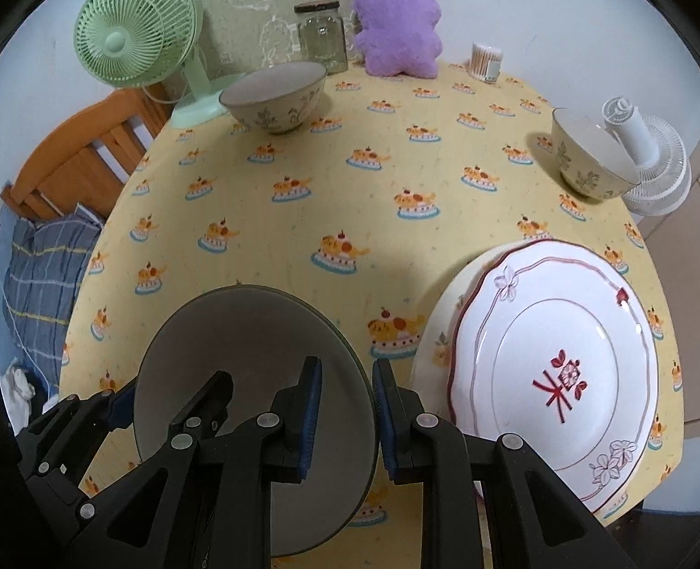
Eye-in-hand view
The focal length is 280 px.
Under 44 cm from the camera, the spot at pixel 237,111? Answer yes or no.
yes
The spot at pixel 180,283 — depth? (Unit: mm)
It's about 223 mm away.
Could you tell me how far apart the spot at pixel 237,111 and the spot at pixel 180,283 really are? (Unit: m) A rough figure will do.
I'd say 0.19 m.
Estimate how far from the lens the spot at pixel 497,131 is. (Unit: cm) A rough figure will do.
29 cm, roughly.
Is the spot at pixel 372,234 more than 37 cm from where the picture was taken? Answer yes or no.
no
